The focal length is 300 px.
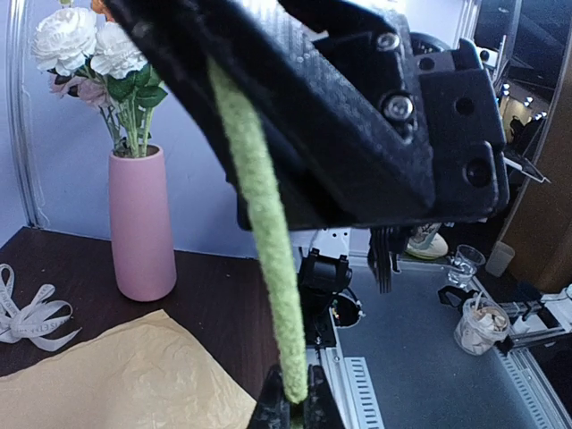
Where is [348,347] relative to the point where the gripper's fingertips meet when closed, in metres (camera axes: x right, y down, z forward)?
(0.097, 0.171, 0.415)

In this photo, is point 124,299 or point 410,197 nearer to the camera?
point 410,197

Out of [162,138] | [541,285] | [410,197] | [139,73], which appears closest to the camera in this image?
[410,197]

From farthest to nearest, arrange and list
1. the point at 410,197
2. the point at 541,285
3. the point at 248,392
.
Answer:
1. the point at 541,285
2. the point at 248,392
3. the point at 410,197

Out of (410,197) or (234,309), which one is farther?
(234,309)

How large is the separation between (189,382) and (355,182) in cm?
41.4

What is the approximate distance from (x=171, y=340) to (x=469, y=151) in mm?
459

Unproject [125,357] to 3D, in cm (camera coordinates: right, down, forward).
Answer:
(-25.8, 20.5, 38.1)

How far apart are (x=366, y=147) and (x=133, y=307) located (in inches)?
21.91

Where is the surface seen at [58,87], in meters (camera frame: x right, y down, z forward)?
(-0.319, -0.185, 0.293)

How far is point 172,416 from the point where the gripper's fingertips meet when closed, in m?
0.356

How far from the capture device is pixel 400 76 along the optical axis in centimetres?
6.5

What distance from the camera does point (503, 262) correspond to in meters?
2.284

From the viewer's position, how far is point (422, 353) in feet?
1.682

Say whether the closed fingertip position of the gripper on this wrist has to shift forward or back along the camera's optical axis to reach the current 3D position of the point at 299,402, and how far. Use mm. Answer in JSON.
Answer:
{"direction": "back", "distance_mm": 21}

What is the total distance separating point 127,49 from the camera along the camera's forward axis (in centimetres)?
24.6

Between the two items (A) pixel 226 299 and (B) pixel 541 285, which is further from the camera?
(B) pixel 541 285

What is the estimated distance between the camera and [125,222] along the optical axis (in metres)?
0.423

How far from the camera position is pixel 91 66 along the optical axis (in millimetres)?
242

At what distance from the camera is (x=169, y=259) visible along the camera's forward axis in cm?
50.9

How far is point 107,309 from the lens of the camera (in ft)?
1.524

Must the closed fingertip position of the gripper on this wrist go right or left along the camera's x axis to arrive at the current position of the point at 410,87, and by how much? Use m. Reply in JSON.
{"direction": "right", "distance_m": 0.028}

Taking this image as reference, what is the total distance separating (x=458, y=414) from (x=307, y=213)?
1.746 ft

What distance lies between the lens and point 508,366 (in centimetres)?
48.8

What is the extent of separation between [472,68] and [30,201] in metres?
0.944

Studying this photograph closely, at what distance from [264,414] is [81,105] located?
739mm

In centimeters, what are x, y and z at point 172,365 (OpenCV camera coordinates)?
(-17.6, 20.4, 37.8)
